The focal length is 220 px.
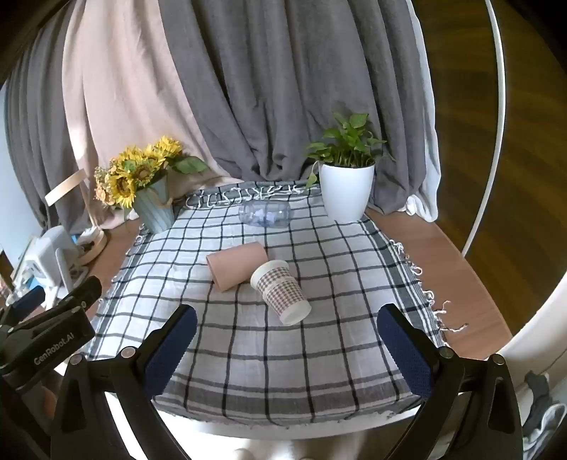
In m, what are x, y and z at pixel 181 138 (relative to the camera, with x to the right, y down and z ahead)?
(-0.321, -0.321, 0.556)

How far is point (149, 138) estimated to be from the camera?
539 mm

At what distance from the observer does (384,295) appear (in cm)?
35.7

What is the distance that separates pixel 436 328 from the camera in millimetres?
283

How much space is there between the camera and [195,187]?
679 millimetres

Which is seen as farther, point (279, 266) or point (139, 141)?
point (139, 141)

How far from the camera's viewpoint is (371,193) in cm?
59.5

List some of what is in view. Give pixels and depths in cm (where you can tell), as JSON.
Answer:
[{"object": "checked cloth", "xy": [284, 354], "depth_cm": 29.5}, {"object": "houndstooth band", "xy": [282, 292]}, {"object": "sunflower pot", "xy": [156, 209], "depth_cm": 54.7}, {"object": "pink cup", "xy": [238, 264], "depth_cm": 38.4}, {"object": "white plant pot", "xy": [347, 193], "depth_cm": 48.9}, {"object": "clear plastic cup", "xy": [265, 214]}]

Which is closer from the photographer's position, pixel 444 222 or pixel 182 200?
pixel 444 222

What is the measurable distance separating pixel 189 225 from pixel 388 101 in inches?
25.20

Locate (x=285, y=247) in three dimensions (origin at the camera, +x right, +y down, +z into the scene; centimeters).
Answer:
(-0.2, 1.0, 49.1)

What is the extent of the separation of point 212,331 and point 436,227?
60.5 cm

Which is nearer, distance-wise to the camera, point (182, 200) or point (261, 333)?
point (261, 333)

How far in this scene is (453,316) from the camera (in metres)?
0.296

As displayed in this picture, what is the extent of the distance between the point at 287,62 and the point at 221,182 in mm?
443

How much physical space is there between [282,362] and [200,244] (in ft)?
1.212

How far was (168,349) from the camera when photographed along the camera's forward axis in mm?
73

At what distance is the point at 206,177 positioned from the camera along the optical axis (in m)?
0.674
